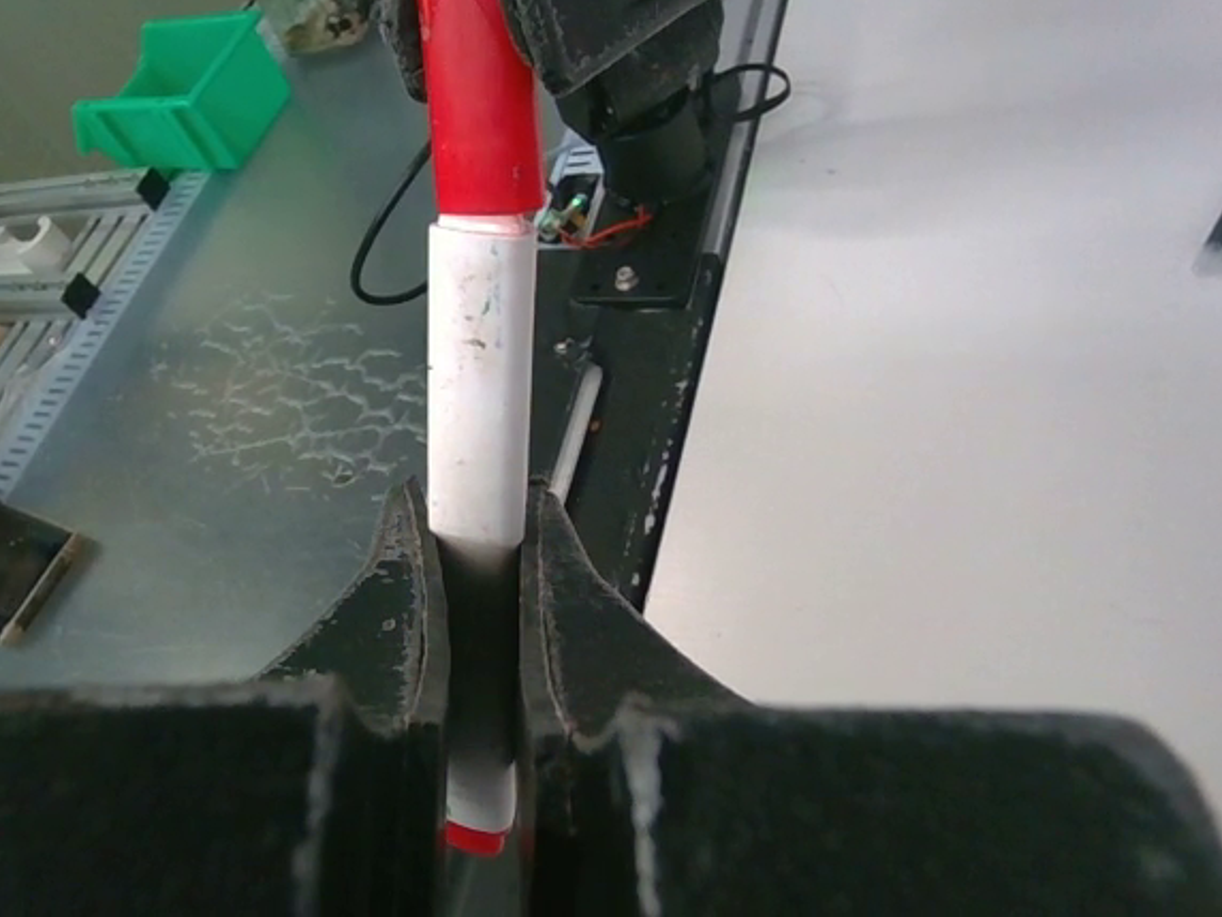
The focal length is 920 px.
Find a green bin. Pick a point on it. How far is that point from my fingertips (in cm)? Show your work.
Where the fingertips would meet: pixel (489, 509), depth: about 14.9 cm
Green bin: pixel (186, 120), depth: about 74.4 cm
Forward = object depth - fingertip depth = 74.4 - 14.9 = 59.5 cm
Right of the fingertips: about -25.1 cm
Down from the fingertips: about -24.6 cm
Distance = sqrt(forward^2 + right^2 + down^2) = sqrt(59.5^2 + (-25.1)^2 + (-24.6)^2) = 69.1 cm
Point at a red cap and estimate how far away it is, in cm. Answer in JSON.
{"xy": [475, 73], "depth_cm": 9.6}
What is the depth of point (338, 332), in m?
0.612
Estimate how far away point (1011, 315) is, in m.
0.443
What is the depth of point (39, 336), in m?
0.749
